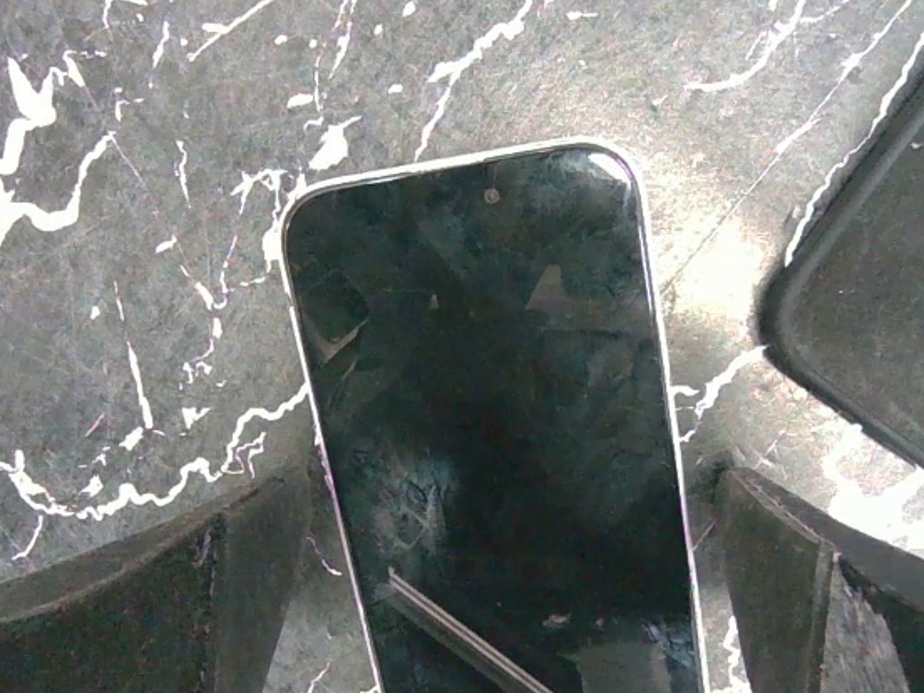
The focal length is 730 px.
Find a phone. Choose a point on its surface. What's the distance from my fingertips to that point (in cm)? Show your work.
Where the fingertips would meet: at (508, 483), depth ≈ 14.9 cm
Phone: at (469, 260), depth ≈ 14.0 cm
Ahead = object depth - fingertip depth = 14.0 - 14.9 = -0.9 cm
Right of the fingertips ≈ -0.7 cm
Down from the fingertips ≈ -4.4 cm
Distance = √(ahead² + right² + down²) = √((-0.9)² + (-0.7)² + (-4.4)²) = 4.5 cm
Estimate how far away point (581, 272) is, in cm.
14.0
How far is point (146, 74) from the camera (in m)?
0.14
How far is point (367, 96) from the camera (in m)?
0.14
